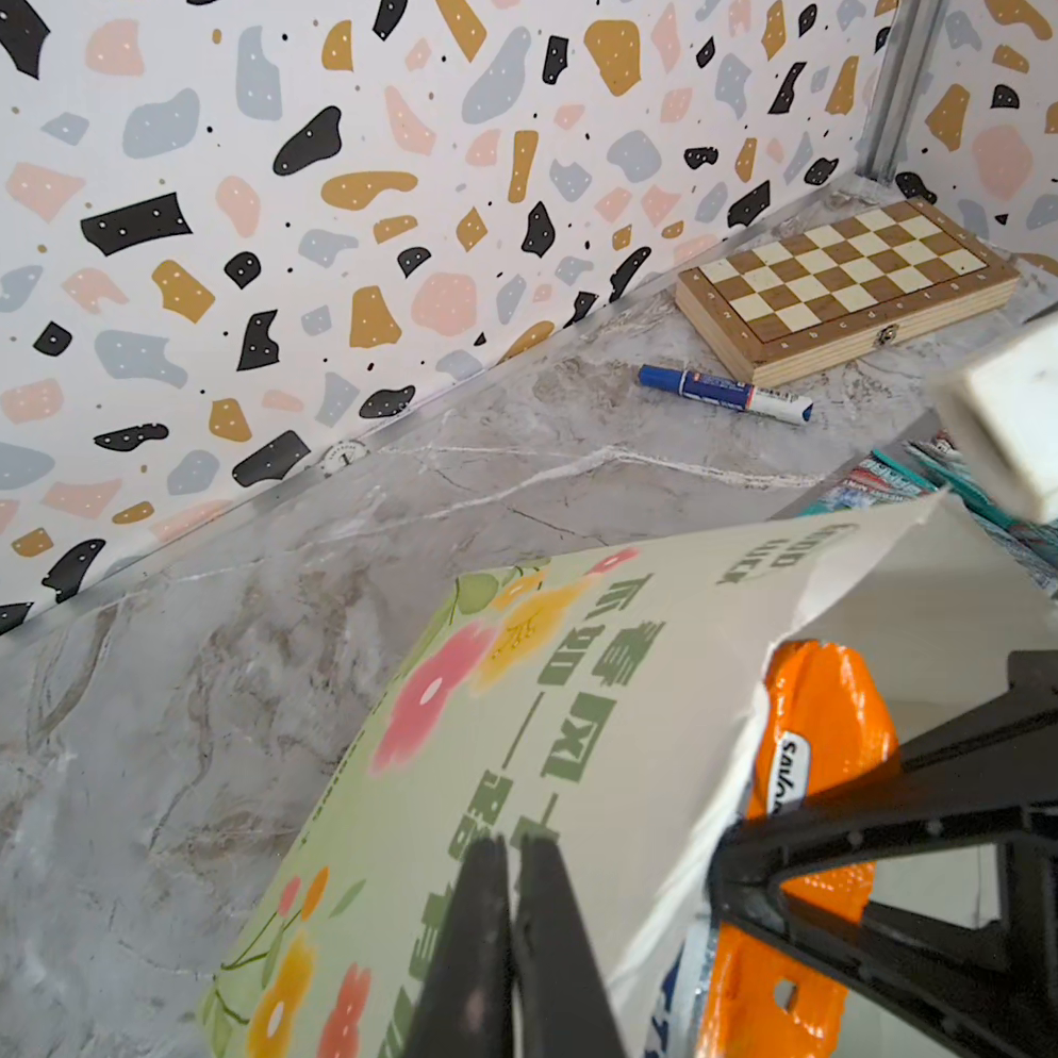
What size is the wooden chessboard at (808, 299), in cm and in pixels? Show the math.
Real size ~ 24.9 cm
Edges: (704, 336), (979, 241)
Size in pixels = sqrt((979 - 704)**2 + (336 - 241)**2) = 291 px
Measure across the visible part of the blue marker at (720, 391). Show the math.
Real size ~ 13.0 cm
Edges: (638, 371), (811, 413)
Size in pixels = sqrt((811 - 638)**2 + (413 - 371)**2) = 178 px
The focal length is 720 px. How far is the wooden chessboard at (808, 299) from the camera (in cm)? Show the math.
Distance = focal length * real size / size in pixels = 720 * 24.9 / 291 = 61.6 cm
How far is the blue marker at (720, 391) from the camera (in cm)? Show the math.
Distance = focal length * real size / size in pixels = 720 * 13.0 / 178 = 52.6 cm
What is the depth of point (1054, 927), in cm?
12.6
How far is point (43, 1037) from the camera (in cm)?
34.2
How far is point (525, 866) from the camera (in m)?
0.088
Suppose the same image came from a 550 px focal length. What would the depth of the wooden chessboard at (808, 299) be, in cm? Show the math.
Distance = focal length * real size / size in pixels = 550 * 24.9 / 291 = 47.1 cm
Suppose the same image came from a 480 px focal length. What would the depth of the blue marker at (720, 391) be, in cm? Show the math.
Distance = focal length * real size / size in pixels = 480 * 13.0 / 178 = 35.1 cm
